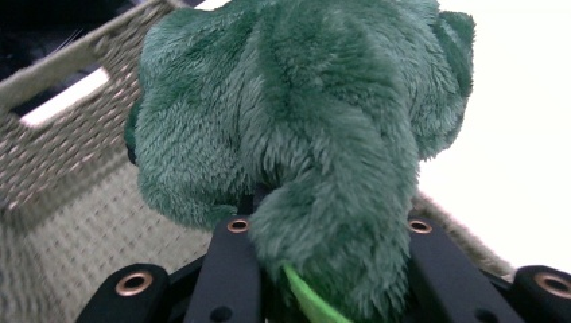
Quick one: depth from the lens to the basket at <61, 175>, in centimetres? 32cm
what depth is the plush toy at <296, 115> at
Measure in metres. 0.08m
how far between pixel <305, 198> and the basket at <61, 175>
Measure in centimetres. 35cm
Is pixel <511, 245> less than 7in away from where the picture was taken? no
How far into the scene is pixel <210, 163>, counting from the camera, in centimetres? 9cm
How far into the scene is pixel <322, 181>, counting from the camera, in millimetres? 71mm
